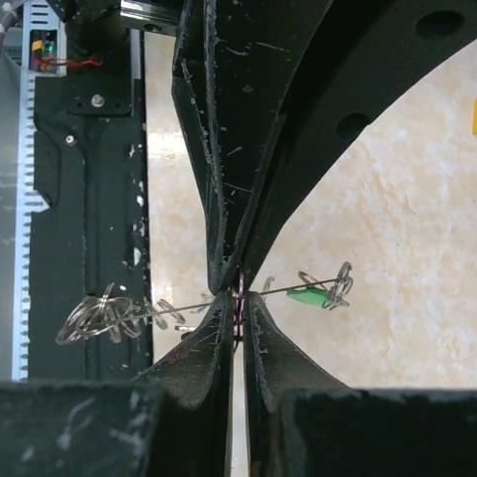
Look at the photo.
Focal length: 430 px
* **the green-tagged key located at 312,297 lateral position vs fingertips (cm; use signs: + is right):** +7.0
